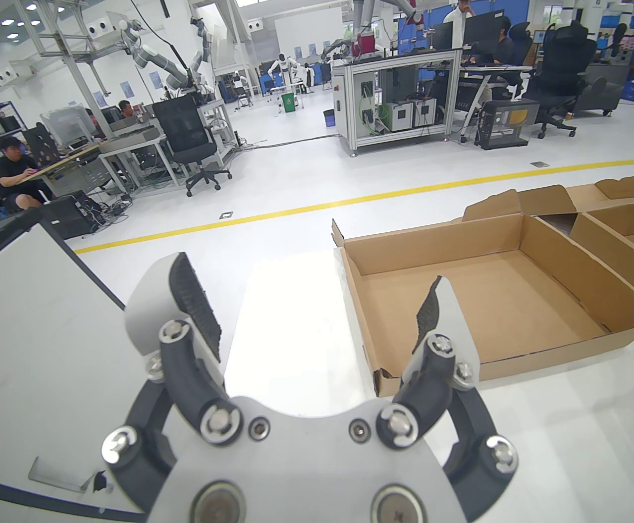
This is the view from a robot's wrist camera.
Q1. What distance is the spot at (554,340) from the camera at in cm?
A1. Estimated at 27 cm.

Q2. Find the depth of the spot at (62,156). I need it in cm.
A2. Around 285 cm.

Q3. What distance is there between the spot at (357,116) and the spot at (554,340) in cm?
A3. I get 313 cm.

Q4. Please estimate how far the spot at (226,137) lies from the spot at (447,138). I need it in cm.
A4. They're about 332 cm apart.

